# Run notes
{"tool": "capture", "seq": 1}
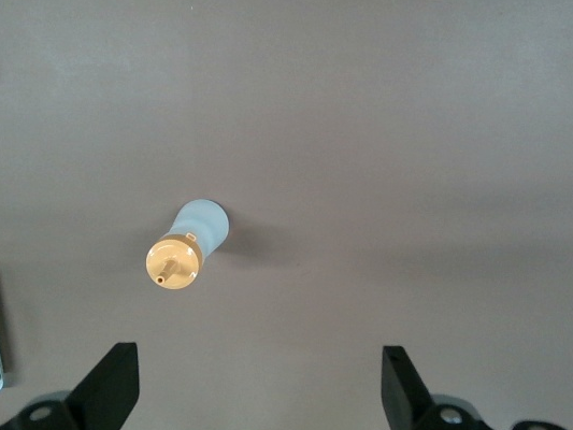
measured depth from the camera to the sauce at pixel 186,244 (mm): 416
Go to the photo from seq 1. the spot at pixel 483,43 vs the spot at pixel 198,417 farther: spot at pixel 198,417
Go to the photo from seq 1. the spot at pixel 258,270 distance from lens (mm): 585
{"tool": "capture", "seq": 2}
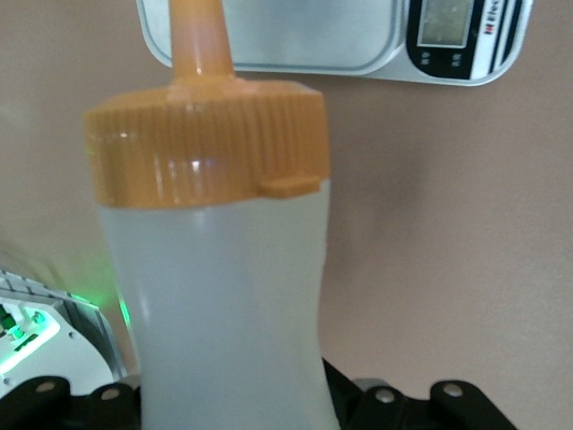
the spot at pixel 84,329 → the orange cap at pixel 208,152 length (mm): 550
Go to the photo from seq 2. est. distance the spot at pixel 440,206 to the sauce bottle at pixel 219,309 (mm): 209
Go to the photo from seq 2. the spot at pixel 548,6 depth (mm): 189
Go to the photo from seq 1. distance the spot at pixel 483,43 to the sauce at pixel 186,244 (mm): 427
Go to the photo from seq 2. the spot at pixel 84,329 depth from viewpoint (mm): 545
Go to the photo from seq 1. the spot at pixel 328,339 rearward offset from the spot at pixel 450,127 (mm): 80
